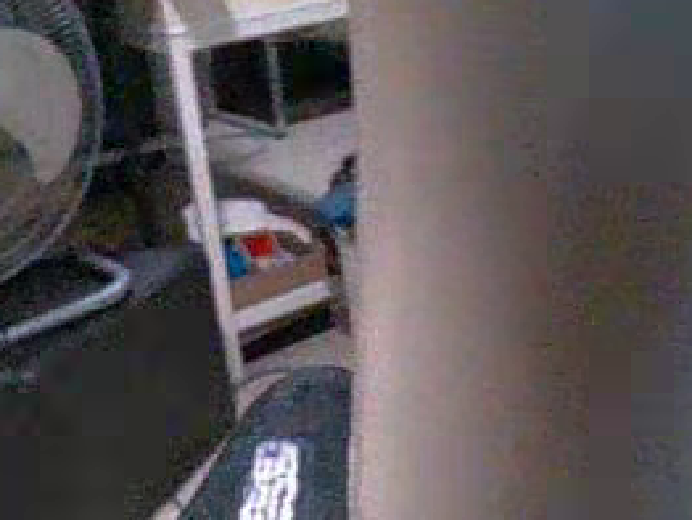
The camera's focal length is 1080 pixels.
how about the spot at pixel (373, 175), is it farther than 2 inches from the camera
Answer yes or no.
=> Yes.
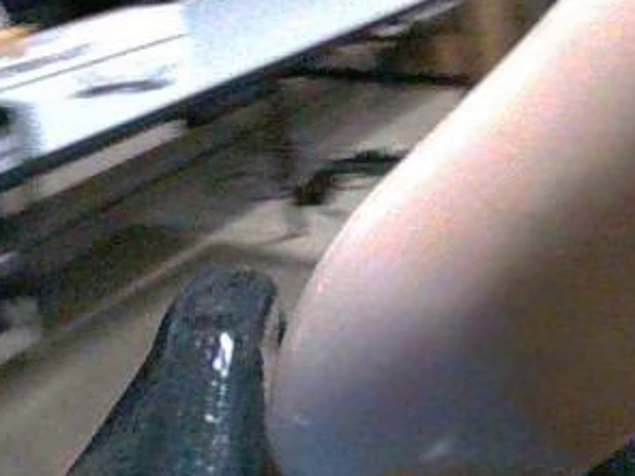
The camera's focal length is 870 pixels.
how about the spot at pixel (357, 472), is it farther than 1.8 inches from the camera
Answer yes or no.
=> Yes.
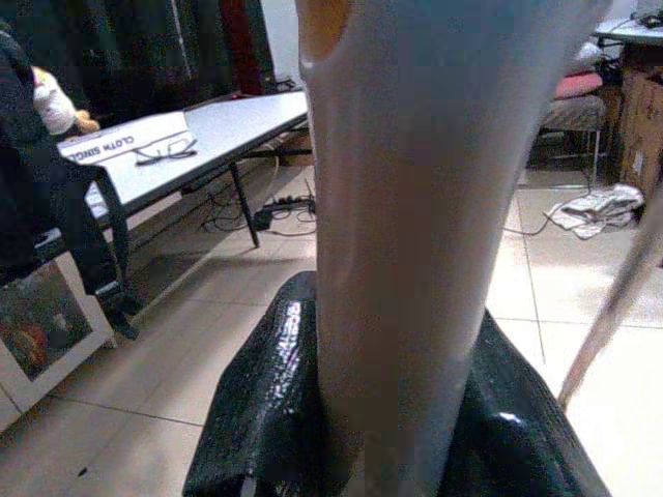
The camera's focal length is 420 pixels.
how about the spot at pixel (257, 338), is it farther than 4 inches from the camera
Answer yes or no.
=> No.
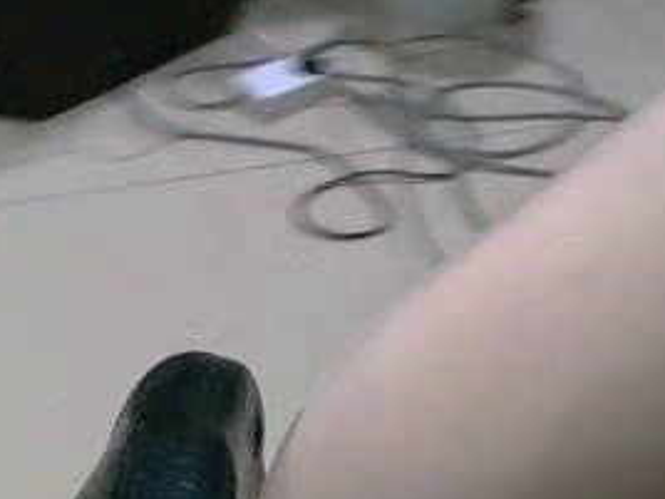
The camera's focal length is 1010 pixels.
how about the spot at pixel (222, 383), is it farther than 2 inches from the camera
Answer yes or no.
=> Yes.
